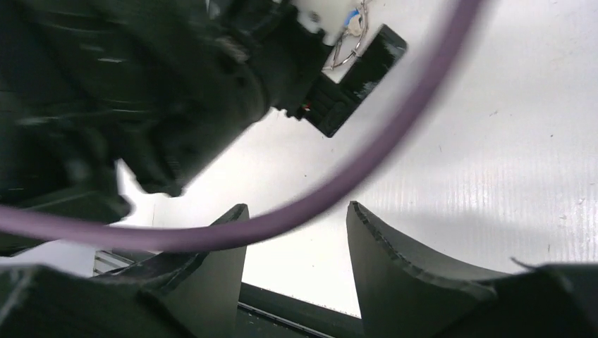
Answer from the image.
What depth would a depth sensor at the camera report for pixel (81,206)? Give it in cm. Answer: 13.7 cm.
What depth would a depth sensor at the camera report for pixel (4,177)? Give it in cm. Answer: 12.7 cm.
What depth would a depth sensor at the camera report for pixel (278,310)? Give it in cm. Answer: 37.4 cm.
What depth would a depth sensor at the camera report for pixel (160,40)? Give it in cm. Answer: 10.1 cm.
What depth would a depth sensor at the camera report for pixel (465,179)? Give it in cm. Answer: 26.3 cm.
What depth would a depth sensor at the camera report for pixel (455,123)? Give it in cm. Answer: 27.4 cm.
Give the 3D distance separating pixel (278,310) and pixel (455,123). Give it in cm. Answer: 29.0 cm.
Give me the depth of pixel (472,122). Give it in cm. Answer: 26.5 cm.
